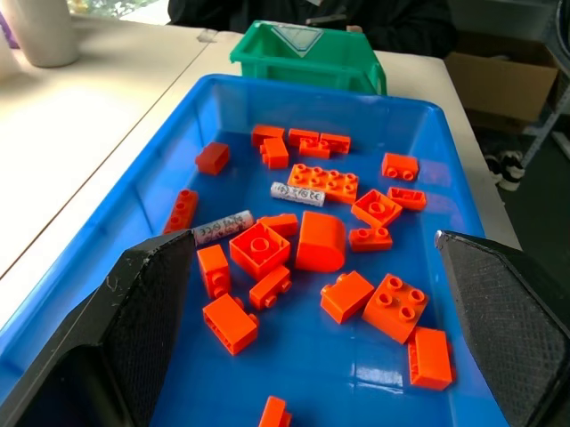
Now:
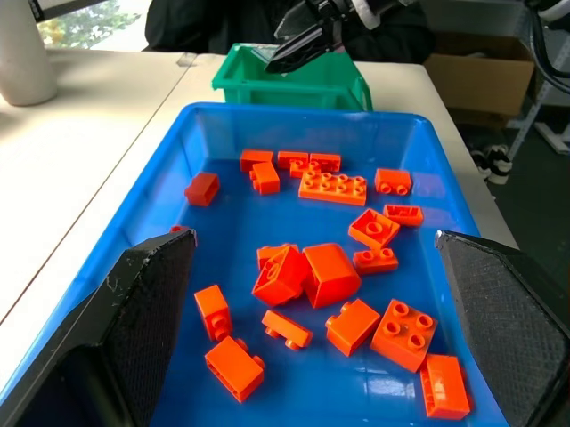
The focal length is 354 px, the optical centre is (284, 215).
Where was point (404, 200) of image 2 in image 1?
[409, 185]
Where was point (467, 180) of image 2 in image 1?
[475, 174]
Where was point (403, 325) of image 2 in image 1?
[396, 297]
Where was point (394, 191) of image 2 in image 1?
[400, 176]
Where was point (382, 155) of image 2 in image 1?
[392, 140]
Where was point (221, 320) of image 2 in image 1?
[220, 277]
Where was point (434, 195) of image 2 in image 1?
[439, 183]
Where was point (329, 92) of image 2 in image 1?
[343, 73]
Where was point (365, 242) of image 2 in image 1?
[367, 220]
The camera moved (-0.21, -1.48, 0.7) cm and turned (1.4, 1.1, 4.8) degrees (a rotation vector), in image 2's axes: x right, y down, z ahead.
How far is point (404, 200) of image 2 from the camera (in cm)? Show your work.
Match in image 1: (409, 185)
Lens distortion: small
With the camera's turn undone = (409, 185) rotated by (-1.4, -1.1, -4.8) degrees = (399, 184)
Disparity in y = 184 - 200 = -16 px
Pixels from centre = 184 - 215 = -31 px
Depth = (focal length × move down - pixels from centre × move ahead) / disparity = (354 × (-1.48) - (-31) × 0.7) / (-16) = (-523.92 - (-21.7)) / (-16) = -502.22 / (-16) = 31.4 cm
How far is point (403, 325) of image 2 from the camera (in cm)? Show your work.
Match in image 1: (396, 297)
Lens distortion: small
With the camera's turn undone = (396, 297) rotated by (-1.4, -1.1, -4.8) degrees = (396, 296)
Disparity in y = 296 - 325 = -29 px
Pixels from centre = 296 - 215 = 81 px
Depth = (focal length × move down - pixels from centre × move ahead) / disparity = (354 × (-1.48) - 81 × 0.7) / (-29) = (-523.92 - 56.7) / (-29) = -580.62 / (-29) = 20.0 cm
